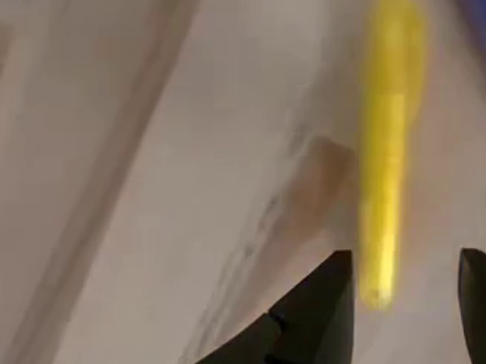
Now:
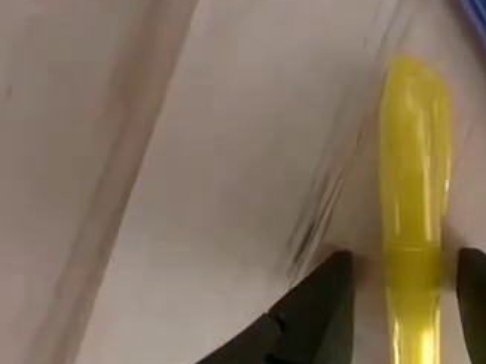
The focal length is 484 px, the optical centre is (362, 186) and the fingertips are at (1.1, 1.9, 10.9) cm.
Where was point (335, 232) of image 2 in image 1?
[324, 126]
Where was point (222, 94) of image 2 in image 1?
[243, 10]
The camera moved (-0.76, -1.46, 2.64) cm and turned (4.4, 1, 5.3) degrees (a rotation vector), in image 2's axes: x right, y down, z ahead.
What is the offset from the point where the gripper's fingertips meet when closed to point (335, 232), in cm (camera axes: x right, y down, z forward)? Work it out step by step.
In image 1: (324, 126)
Lens distortion: small
Without the rotation = (324, 126) rotated by (-4.4, -1, -5.3) degrees = (312, 167)
Shift in y = 167 − 232 = -65 px
Pixels from centre = 167 − 186 = -19 px
Depth = (focal length × move down − pixels from centre × move ahead) ÷ shift = (484 × (-1.46) − (-19) × 2.64) ÷ (-65) = (-706.64 − (-50.16)) ÷ (-65) = -656.48 ÷ (-65) = 10.1 cm
Right of the camera = (x − centre x) × depth ÷ focal length = (335 − 362) × 10.1 ÷ 484 = -0.6 cm
Down from the camera = (y − centre y) × depth ÷ focal length = (232 − 186) × 10.1 ÷ 484 = 1.0 cm
Offset = (right, down, depth) − fingertips = (-0.6, 1.0, 10.1) − (1.1, 1.9, 10.9) = (-1.7, -0.9, -0.8) cm
Is that point where the fingertips would close? maybe
